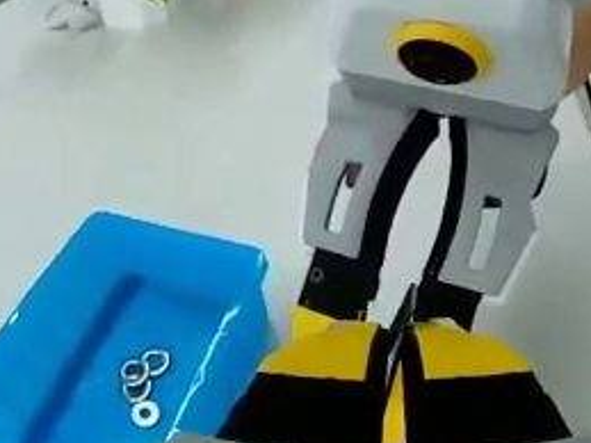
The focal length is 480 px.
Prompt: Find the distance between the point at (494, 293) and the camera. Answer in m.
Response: 0.154 m

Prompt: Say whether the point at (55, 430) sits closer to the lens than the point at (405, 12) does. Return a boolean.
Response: false

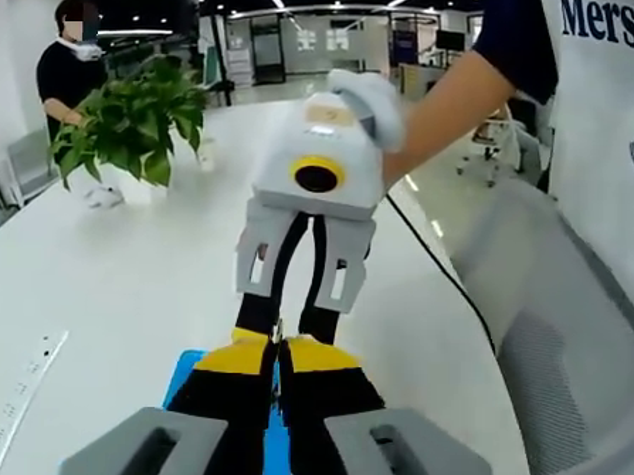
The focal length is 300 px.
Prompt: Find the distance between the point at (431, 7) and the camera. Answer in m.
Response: 4.558 m

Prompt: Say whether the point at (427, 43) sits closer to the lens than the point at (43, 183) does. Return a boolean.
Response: false

